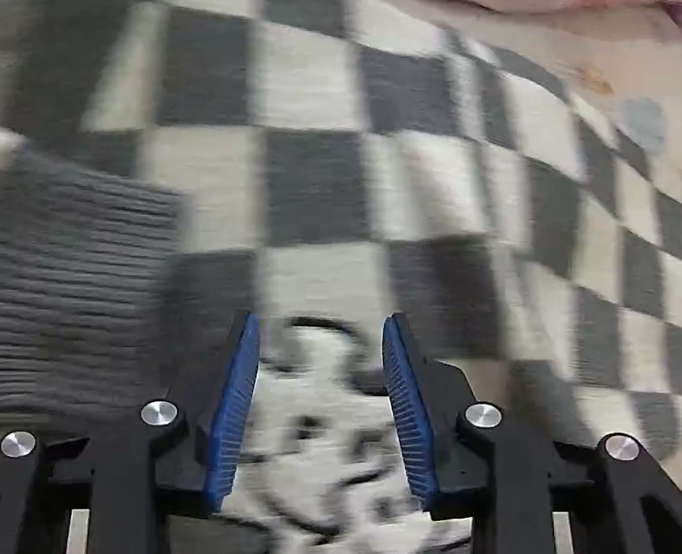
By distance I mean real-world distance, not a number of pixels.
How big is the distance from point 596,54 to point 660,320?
0.667 ft

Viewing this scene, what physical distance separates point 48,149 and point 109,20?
6.0 centimetres

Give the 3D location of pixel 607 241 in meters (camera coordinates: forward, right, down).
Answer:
(0.238, 0.153, -0.015)

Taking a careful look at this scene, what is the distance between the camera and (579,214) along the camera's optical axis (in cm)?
23.2

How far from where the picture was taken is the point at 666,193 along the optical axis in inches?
10.93

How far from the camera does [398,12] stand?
219 millimetres

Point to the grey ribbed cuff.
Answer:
(65, 280)

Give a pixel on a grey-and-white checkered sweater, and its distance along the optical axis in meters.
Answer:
(335,142), 0.192 meters

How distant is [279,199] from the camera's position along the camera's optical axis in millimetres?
182

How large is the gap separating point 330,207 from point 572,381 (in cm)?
14.1

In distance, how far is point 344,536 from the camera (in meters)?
0.171

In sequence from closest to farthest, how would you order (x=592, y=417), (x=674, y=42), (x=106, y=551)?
(x=106, y=551) < (x=592, y=417) < (x=674, y=42)

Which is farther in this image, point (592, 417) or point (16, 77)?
point (592, 417)

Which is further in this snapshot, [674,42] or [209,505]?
[674,42]

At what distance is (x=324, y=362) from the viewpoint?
0.179 m

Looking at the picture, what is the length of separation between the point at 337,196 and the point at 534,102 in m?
0.135

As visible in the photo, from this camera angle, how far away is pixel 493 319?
19.1cm

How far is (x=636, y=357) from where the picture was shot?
0.233 m

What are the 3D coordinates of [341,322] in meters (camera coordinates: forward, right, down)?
(0.183, 0.000, 0.018)
